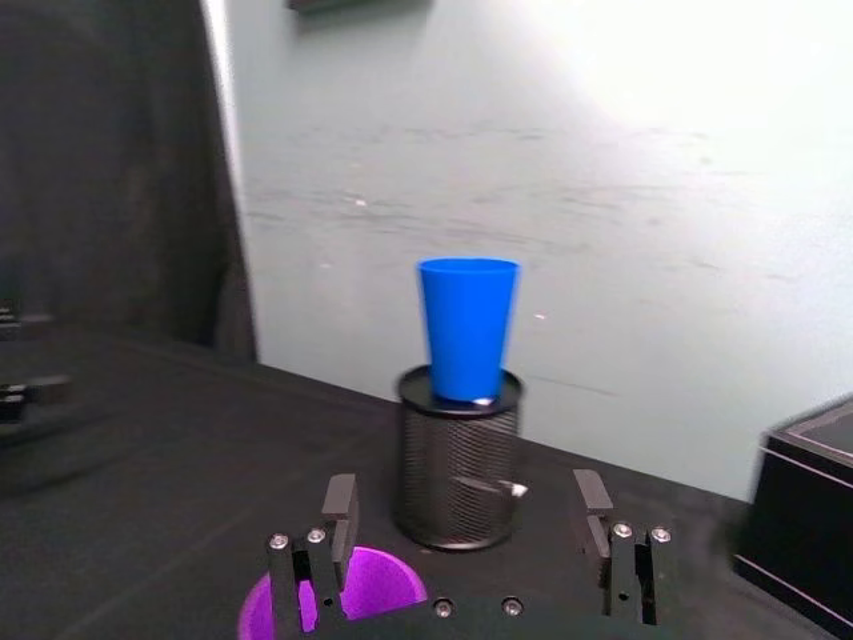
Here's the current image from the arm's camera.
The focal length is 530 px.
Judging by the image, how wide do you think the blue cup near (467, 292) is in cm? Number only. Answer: 4.8
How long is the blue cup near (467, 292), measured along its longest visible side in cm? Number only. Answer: 9.6
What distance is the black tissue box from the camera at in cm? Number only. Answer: 28.9
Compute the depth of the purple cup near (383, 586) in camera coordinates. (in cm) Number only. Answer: 21.6
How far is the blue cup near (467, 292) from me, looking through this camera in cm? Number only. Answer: 30.1
